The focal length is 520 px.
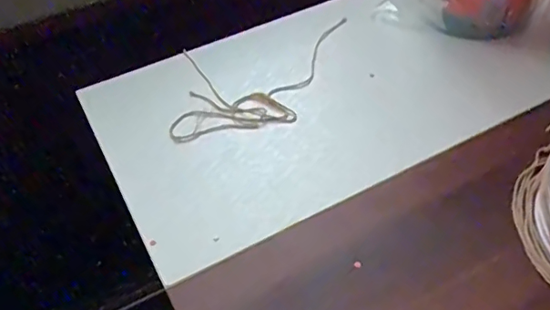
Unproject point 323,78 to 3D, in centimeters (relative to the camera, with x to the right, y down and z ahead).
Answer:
(5.3, -8.2, 56.0)

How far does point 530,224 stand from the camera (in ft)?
1.333

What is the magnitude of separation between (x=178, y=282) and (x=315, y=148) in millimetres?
173

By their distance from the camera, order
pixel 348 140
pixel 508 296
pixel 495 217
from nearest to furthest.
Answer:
pixel 508 296, pixel 495 217, pixel 348 140

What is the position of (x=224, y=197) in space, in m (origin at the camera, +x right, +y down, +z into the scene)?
(-0.044, 0.037, 0.451)

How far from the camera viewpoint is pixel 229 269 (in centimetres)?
39.7

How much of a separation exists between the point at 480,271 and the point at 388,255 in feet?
0.221

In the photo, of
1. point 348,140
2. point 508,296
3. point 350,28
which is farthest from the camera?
point 350,28

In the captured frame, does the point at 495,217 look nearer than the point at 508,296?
No

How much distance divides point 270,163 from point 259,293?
0.132 metres

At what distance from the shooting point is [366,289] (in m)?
0.383

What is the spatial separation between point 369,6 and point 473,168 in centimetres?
29.0

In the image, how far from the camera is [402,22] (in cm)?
63.1

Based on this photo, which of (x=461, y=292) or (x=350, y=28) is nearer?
(x=461, y=292)

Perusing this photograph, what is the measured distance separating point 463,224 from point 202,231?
0.209 m

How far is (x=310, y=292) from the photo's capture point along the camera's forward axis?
381 mm

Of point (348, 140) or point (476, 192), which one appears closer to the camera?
point (476, 192)

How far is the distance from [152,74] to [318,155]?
229 mm

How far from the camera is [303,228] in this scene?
1.380 feet

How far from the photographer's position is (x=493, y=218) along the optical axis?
41.5 cm

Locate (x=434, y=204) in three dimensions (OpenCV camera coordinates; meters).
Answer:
(0.131, 0.041, 0.428)

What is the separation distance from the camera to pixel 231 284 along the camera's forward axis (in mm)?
387

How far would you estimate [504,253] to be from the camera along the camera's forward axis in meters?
0.394
